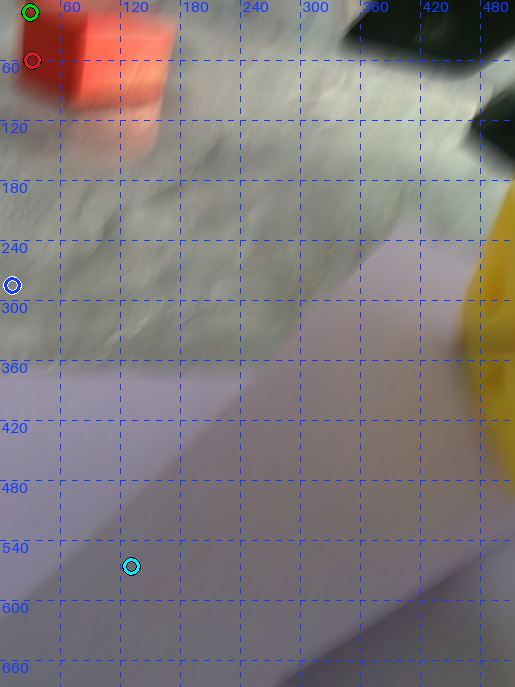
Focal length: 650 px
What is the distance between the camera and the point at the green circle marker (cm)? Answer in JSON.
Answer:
{"result_cm": 24.2}
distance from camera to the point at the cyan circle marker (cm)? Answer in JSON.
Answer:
{"result_cm": 7.3}
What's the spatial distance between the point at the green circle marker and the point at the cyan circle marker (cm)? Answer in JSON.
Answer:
{"result_cm": 23.6}
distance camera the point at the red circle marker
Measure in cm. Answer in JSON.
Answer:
{"result_cm": 25.1}
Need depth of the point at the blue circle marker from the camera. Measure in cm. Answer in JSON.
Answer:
{"result_cm": 13.2}
